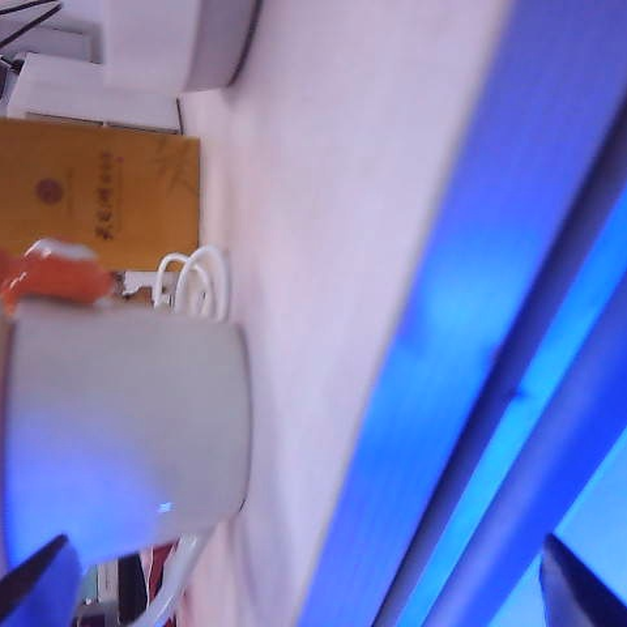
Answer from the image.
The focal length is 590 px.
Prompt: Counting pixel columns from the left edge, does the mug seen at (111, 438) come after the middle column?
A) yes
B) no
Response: B) no

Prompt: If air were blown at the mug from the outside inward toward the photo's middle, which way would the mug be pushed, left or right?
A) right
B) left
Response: A) right

